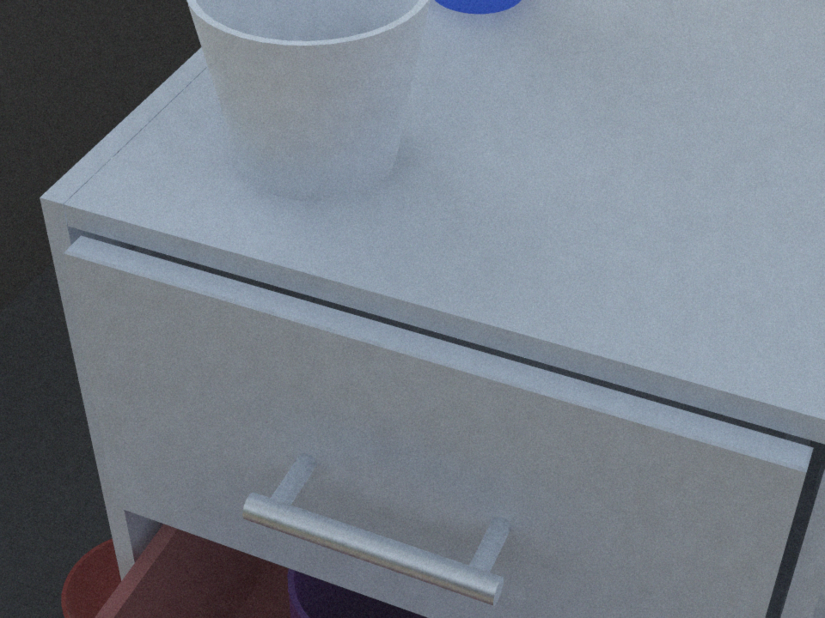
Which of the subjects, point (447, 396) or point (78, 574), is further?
point (78, 574)

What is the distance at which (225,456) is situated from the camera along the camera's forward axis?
1.851ft

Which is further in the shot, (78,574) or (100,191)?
(78,574)

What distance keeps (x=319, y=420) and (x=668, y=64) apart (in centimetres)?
22.7

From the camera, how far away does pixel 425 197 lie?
531mm

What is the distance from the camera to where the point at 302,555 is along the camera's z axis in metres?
0.586

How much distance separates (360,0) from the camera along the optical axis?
545 mm

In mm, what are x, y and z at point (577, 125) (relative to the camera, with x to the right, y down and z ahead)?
(69, -76, 570)

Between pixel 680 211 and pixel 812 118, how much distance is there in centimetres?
9.2

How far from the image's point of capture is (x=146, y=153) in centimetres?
55.3

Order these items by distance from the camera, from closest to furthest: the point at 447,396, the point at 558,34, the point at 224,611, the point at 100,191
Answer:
the point at 447,396
the point at 100,191
the point at 558,34
the point at 224,611

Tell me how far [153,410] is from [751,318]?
9.60 inches

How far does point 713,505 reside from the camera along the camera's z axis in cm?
46.8

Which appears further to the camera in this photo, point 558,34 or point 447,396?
point 558,34

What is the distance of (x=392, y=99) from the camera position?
0.508 meters

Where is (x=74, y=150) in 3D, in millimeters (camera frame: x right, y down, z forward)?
(-314, -147, 1275)

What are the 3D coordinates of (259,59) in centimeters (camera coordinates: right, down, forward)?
(-5.3, -8.7, 47.8)

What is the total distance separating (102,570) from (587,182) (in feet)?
1.914

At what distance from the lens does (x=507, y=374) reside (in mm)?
475

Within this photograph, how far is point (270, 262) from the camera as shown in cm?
50.1

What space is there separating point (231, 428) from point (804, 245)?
234 mm

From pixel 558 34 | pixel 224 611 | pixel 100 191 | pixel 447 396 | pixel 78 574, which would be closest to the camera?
pixel 447 396

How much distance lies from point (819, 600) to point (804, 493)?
0.331 meters
